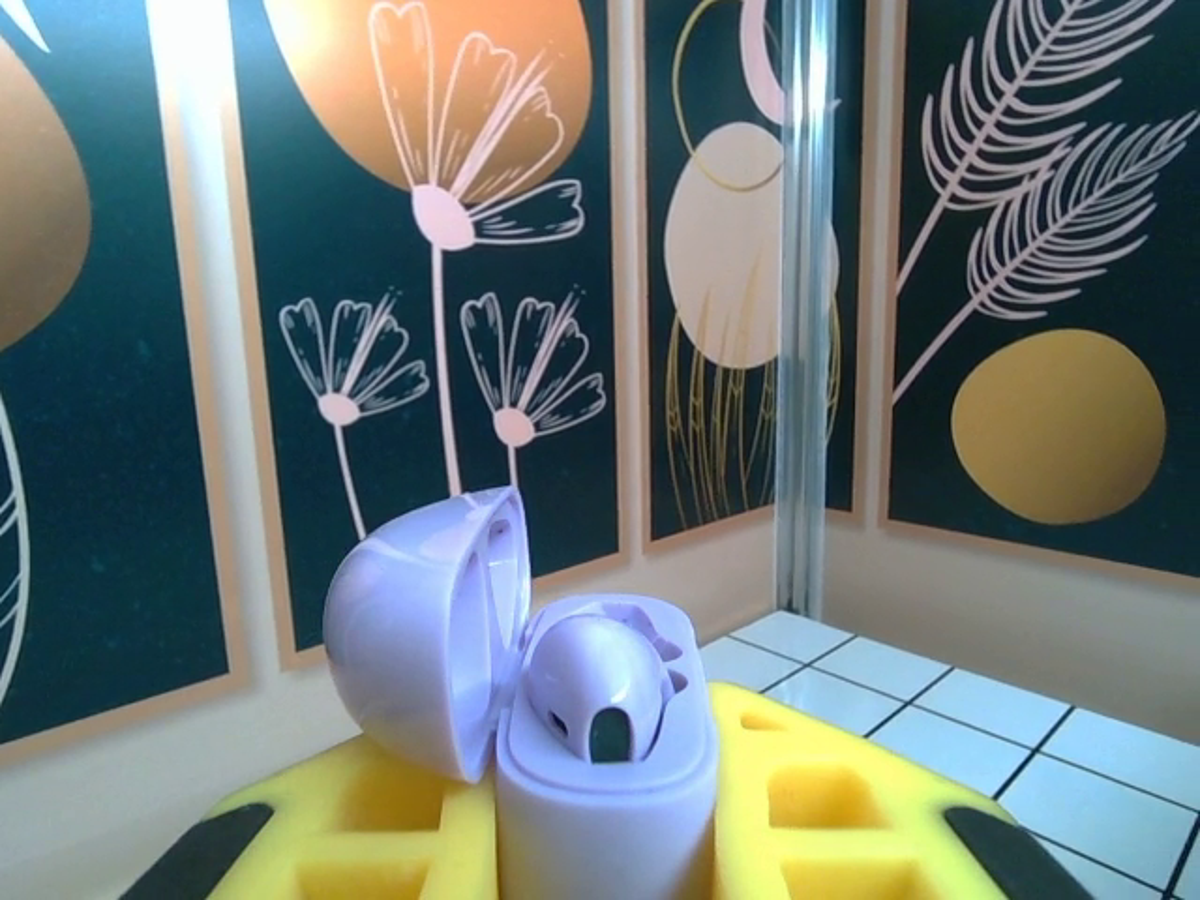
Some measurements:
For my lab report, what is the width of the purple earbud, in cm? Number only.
1.3

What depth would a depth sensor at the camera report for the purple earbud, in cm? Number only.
6.5

